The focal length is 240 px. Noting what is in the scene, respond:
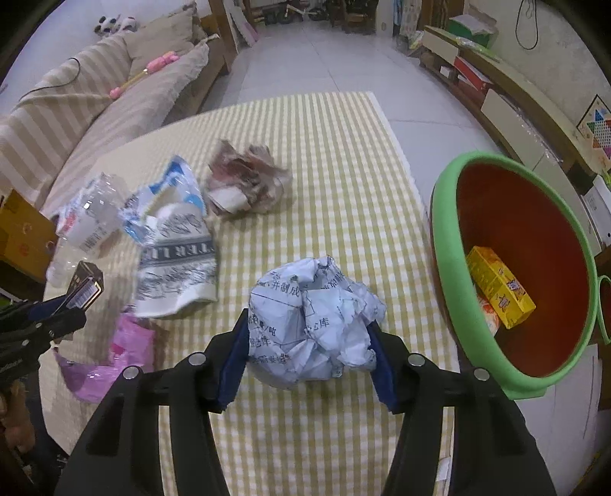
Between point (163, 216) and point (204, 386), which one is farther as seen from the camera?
point (163, 216)

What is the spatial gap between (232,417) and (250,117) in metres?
0.331

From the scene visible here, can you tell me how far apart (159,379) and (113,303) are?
18.0 cm

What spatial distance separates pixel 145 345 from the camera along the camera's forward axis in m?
0.135

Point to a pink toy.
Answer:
[143, 74]

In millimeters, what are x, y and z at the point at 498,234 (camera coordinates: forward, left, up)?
(264, -290, 35)

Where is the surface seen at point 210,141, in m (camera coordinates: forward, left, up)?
(0.258, 0.120, 0.147)

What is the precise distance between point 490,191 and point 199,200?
1.080ft

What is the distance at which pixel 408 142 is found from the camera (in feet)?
2.775

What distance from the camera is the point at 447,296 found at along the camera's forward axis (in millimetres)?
137

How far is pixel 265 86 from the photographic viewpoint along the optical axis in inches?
46.16

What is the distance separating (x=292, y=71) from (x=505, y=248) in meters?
1.654

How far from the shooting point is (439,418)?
0.148ft

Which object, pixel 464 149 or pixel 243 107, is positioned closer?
pixel 243 107

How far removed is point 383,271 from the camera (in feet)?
0.555

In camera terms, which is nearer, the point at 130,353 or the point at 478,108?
the point at 130,353

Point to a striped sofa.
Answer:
(115, 111)

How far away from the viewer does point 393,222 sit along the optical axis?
18.5 centimetres

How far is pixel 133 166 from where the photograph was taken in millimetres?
269
